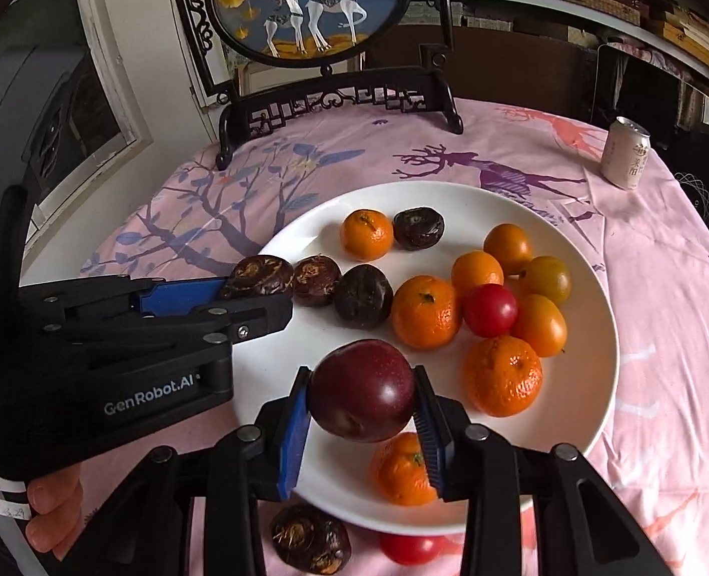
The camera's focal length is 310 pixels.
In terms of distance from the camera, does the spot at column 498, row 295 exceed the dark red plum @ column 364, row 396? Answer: Yes.
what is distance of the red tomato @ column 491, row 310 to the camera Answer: The camera is 155 mm from the red tomato @ column 491, row 310.
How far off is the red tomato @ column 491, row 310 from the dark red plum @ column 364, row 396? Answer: Best guess: 96 mm.
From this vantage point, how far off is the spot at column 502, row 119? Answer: 423 mm or so.
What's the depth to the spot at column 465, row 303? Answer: Looks like 166 mm.
